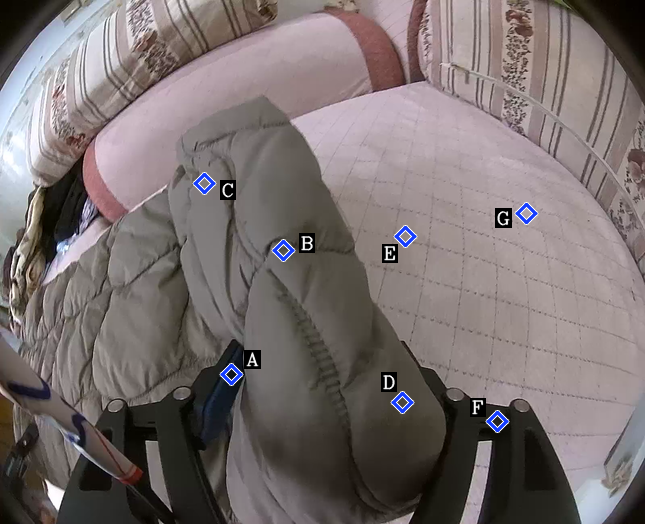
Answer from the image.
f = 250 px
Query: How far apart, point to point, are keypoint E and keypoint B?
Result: About 16.3 centimetres.
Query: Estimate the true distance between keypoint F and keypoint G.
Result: Somewhere around 25.7 centimetres.
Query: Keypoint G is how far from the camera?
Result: It's 19.8 centimetres away.
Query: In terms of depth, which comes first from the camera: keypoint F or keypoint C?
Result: Keypoint F.
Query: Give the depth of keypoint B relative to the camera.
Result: Close to 9.3 centimetres.
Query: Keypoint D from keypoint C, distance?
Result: Roughly 13.8 centimetres in a straight line.
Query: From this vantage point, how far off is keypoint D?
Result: Roughly 6.4 centimetres.
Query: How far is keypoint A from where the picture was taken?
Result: About 8.4 centimetres from the camera.
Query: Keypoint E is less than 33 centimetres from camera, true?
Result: Yes.
